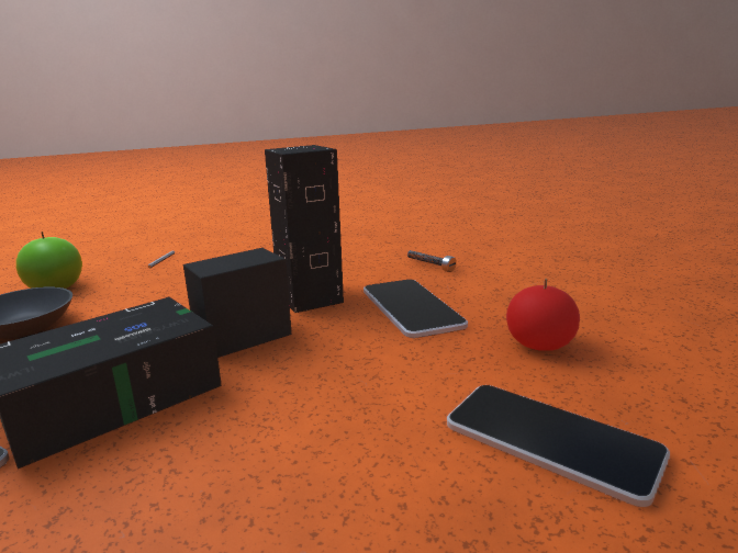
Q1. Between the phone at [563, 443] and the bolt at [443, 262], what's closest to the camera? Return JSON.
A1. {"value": "phone"}

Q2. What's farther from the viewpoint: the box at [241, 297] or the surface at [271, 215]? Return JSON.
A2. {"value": "surface at [271, 215]"}

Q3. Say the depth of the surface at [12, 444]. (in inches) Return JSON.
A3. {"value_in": 14}

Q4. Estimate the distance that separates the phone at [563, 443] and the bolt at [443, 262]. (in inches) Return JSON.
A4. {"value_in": 16}

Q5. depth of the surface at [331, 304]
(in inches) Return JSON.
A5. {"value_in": 26}

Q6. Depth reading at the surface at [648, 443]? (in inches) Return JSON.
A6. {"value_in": 15}

